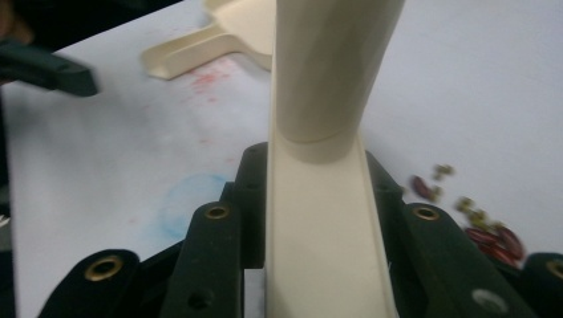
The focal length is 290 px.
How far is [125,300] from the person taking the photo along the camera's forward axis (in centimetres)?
5.3

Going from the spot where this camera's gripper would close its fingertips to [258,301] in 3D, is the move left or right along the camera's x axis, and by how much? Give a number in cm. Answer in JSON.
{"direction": "left", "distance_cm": 1.9}

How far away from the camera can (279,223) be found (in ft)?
0.246

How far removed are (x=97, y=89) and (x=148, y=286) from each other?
0.134 meters

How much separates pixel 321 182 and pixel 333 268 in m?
0.025

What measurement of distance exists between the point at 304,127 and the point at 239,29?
0.257 m

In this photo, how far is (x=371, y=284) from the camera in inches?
2.52

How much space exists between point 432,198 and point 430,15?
0.209 m

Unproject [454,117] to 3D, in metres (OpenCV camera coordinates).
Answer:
(0.116, -0.028, 0.192)

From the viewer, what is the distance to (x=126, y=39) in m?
0.325

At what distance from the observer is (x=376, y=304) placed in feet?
0.201

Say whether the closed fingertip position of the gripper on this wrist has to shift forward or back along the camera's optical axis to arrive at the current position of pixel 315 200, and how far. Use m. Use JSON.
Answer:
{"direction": "back", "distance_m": 0.033}

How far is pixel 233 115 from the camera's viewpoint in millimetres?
222

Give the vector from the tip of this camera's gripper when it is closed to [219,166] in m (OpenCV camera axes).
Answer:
(-0.050, -0.001, 0.080)

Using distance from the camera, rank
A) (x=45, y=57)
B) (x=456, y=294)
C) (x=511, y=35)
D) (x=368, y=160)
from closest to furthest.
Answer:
(x=456, y=294), (x=368, y=160), (x=45, y=57), (x=511, y=35)

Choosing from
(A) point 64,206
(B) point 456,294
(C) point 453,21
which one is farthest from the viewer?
(C) point 453,21

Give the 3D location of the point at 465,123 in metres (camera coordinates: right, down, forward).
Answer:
(0.121, -0.023, 0.187)

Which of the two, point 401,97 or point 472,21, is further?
point 472,21

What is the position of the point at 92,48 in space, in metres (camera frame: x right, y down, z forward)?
(-0.212, -0.124, 0.322)

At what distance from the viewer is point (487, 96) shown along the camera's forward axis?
0.658ft

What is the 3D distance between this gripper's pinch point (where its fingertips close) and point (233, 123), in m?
0.118

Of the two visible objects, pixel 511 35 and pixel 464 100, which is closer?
pixel 464 100

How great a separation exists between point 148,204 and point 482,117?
0.735ft

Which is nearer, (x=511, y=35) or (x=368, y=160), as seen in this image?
(x=368, y=160)

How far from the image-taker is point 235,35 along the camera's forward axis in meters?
0.258

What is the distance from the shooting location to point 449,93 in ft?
0.680

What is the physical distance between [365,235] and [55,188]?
8.65 inches
